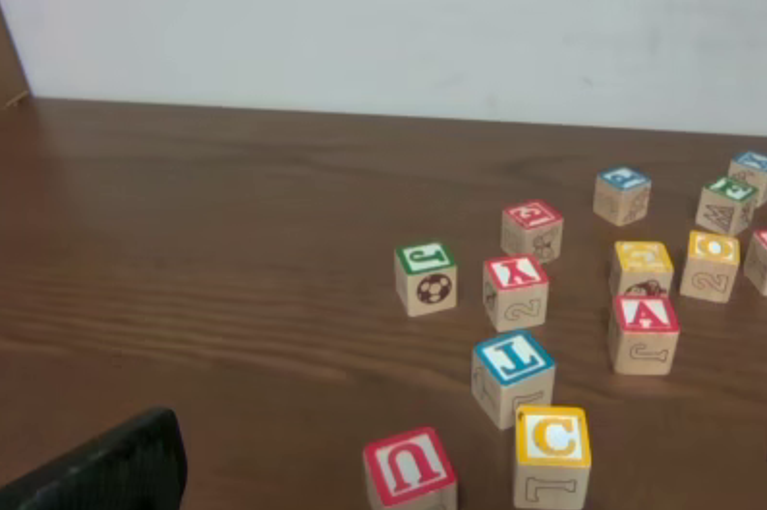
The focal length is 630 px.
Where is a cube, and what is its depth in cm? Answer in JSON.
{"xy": [511, 364], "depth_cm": 29.6}
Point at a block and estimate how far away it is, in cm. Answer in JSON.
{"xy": [412, 476], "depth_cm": 24.4}
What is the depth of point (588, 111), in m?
0.609
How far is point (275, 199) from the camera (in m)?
0.485
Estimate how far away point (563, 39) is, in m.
0.577
